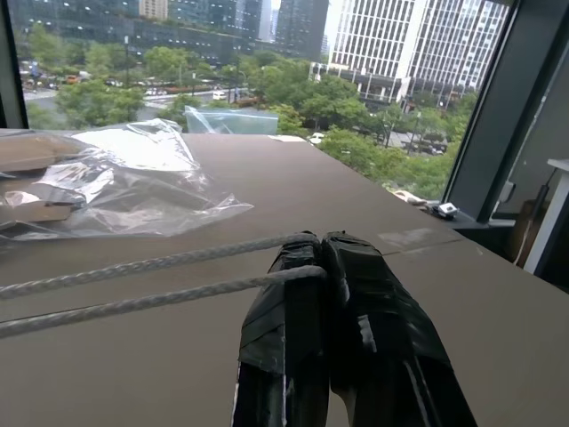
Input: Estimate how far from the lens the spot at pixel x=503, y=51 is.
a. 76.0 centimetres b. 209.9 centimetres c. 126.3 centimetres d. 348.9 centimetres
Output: c.
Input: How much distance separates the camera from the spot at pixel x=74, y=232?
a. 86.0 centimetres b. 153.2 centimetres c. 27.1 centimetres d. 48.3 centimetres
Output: c.
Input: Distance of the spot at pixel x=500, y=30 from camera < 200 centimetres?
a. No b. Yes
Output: b.
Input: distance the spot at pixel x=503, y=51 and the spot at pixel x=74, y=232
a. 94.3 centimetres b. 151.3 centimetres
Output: b.
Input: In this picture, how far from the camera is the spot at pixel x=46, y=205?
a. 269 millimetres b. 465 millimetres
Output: a.
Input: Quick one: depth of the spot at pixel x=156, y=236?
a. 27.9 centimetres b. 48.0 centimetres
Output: a.
